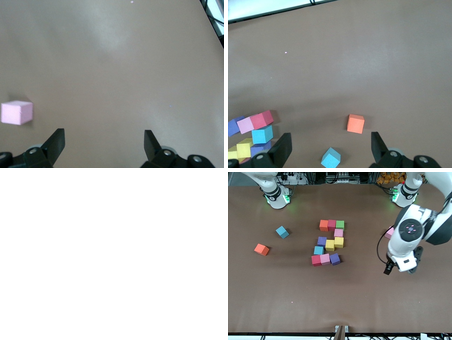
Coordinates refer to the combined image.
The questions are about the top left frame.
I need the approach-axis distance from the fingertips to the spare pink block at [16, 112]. about 25.3 cm
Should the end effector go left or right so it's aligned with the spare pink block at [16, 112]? left
